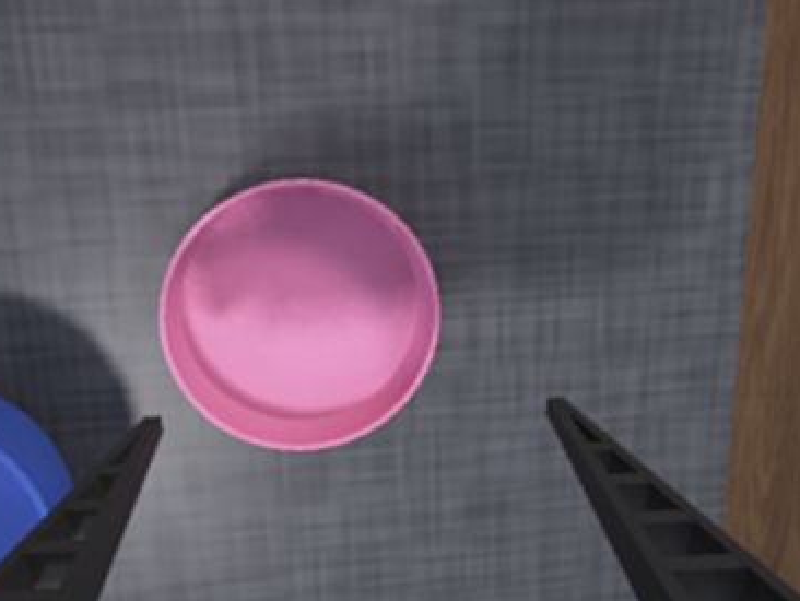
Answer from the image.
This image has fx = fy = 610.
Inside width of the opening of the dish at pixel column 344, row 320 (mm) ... 78
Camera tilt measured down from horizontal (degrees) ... 73
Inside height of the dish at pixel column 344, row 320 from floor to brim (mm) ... 13
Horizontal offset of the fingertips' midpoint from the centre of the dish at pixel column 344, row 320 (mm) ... 19
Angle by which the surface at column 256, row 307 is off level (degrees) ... 0
